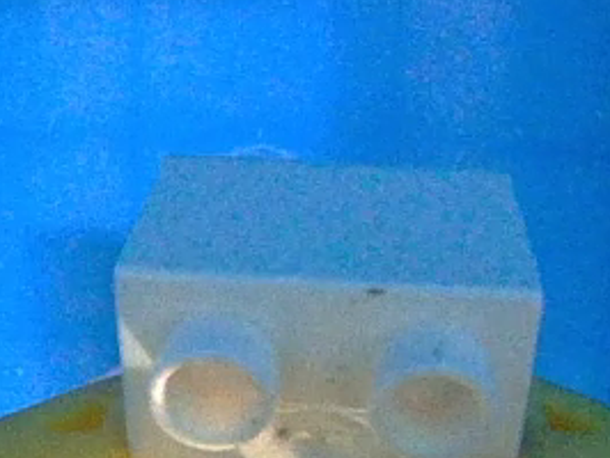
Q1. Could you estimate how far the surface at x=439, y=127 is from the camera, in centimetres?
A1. 14.8

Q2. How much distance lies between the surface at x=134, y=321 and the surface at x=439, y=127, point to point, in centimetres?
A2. 8.7

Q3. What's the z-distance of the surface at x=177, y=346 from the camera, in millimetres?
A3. 71

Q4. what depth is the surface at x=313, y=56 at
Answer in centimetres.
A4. 14.4

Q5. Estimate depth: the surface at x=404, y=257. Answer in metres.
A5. 0.073

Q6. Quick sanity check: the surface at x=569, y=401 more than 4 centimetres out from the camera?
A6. Yes

